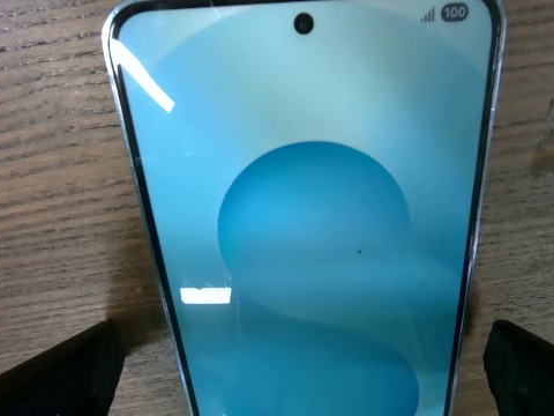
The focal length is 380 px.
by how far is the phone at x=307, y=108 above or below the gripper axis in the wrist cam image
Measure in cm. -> 5.7 up
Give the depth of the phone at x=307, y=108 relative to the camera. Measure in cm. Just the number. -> 7.5
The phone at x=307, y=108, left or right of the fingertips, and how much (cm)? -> 0.1 right
